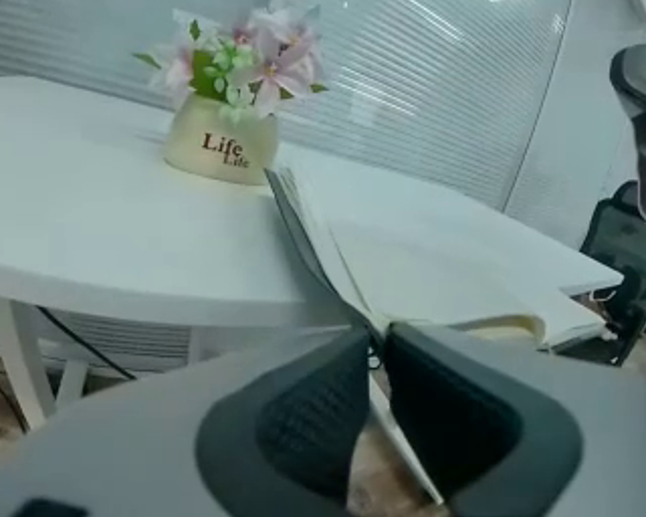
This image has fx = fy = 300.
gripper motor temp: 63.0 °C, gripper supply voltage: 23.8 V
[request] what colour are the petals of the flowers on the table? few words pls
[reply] pale pink
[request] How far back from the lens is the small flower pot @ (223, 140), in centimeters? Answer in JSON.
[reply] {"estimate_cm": 28.6}
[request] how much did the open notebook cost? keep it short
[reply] can't tell from a photo
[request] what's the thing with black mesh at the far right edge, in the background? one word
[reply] chair
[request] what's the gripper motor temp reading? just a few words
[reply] 63.0 °C
